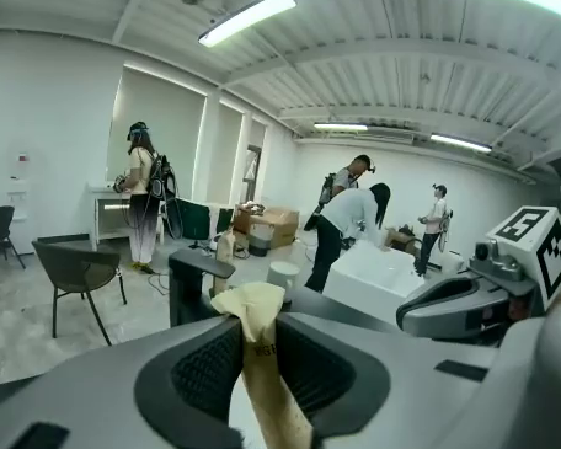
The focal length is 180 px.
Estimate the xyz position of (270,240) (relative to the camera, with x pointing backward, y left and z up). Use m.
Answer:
(-2.730, 0.151, -0.236)

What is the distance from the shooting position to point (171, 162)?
2729 millimetres

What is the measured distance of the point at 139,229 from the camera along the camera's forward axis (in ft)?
5.04

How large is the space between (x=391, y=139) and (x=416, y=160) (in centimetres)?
85.7

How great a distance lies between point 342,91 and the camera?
2796 millimetres

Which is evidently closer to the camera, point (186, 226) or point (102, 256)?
point (102, 256)

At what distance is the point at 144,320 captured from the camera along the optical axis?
1032mm

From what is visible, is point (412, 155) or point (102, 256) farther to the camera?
point (412, 155)

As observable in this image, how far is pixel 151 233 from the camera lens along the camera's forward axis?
164.6 centimetres

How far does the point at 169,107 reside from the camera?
2384 mm

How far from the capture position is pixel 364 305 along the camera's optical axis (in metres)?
1.23

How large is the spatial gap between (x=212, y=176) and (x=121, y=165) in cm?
174.9

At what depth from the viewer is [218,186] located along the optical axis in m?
3.73

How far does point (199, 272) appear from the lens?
0.786 ft

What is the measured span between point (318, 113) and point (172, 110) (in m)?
2.83

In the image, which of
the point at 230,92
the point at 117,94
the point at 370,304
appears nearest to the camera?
the point at 370,304

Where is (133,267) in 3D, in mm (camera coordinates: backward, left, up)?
(-1574, 1539, -464)

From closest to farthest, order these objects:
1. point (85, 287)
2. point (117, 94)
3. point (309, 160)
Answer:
point (85, 287)
point (117, 94)
point (309, 160)

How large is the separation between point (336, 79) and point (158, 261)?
3.61m

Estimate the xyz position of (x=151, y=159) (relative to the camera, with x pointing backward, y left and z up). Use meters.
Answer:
(-1.437, 1.186, 0.624)

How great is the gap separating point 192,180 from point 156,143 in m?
0.95

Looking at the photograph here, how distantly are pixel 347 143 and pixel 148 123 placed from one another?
172.19 inches

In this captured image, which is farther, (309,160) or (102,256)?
(309,160)
